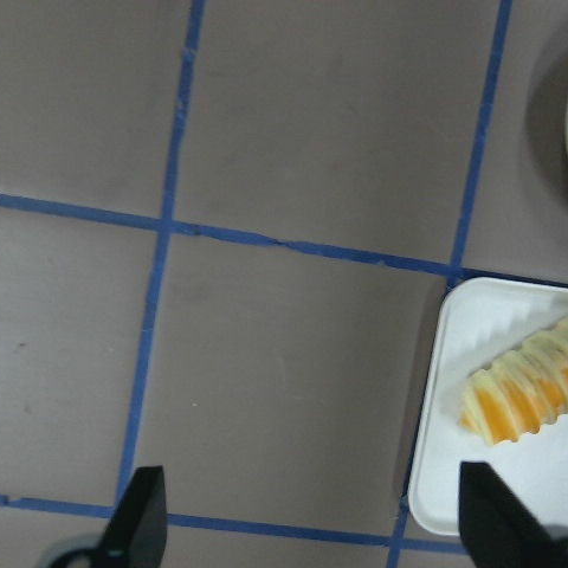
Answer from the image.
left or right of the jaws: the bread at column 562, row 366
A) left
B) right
B)

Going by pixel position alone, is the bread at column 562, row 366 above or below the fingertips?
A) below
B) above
B)

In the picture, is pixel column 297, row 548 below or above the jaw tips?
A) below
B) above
A)

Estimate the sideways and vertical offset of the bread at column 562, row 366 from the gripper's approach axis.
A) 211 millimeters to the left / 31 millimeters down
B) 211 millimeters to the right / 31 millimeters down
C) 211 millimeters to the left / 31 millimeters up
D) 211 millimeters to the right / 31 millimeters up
B)

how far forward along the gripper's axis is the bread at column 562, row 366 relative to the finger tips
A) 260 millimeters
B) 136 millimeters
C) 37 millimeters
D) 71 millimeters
A)

